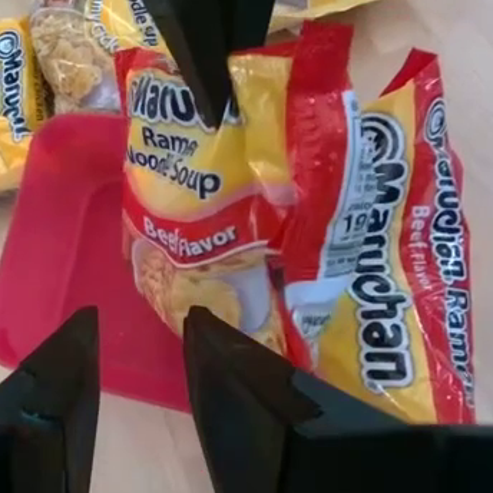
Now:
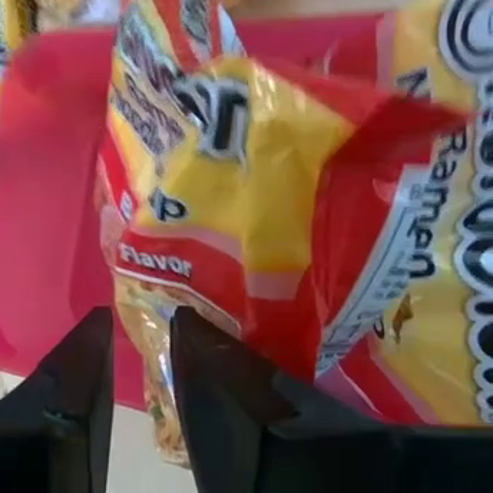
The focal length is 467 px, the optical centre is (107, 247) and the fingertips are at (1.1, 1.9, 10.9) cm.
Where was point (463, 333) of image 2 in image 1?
[355, 330]
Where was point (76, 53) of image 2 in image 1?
[89, 130]
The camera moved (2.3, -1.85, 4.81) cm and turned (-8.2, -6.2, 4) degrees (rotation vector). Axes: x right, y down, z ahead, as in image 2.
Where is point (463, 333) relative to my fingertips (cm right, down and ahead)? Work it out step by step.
Same point in image 1: (355, 330)
Lens distortion: small
With the camera's turn undone = (355, 330) rotated by (8.2, 6.2, -4) degrees = (423, 245)
Disparity in y = 245 - 333 = -88 px
Pixels from centre = 245 - 247 = -2 px
Depth = (focal length * move down - pixels from centre * move ahead) / disparity = (467 * (-1.85) - (-2) * 4.81) / (-88) = (-863.95 - (-9.62)) / (-88) = -854.33 / (-88) = 9.7 cm
Right of the camera = (x - centre x) * depth / focal length = (463 - 107) * 9.7 / 467 = 7.4 cm
Down from the camera = (y - centre y) * depth / focal length = (333 - 247) * 9.7 / 467 = 1.8 cm
Offset = (right, down, depth) - fingertips = (7.4, 1.8, 9.7) - (1.1, 1.9, 10.9) = (6.3, -0.1, -1.2) cm
Would the fingertips close on that exact spot? no
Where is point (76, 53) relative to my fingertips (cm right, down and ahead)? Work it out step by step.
Same point in image 1: (89, 130)
Lens distortion: small
With the camera's turn undone = (89, 130) rotated by (8.2, 6.2, -4) degrees = (129, 56)
Disparity in x = 129 - 76 = 53 px
Pixels from centre = 129 - 107 = 22 px
Depth = (focal length * move right - pixels from centre * move ahead) / disparity = (467 * 2.3 - 22 * 4.81) / 53 = (1074.1 - 105.82) / 53 = 968.28 / 53 = 18.3 cm
Right of the camera = (x - centre x) * depth / focal length = (76 - 107) * 18.3 / 467 = -1.2 cm
Down from the camera = (y - centre y) * depth / focal length = (53 - 247) * 18.3 / 467 = -7.6 cm
Offset = (right, down, depth) - fingertips = (-1.2, -7.6, 18.3) - (1.1, 1.9, 10.9) = (-2.3, -9.5, 7.4) cm
Would the fingertips close on that exact spot? no
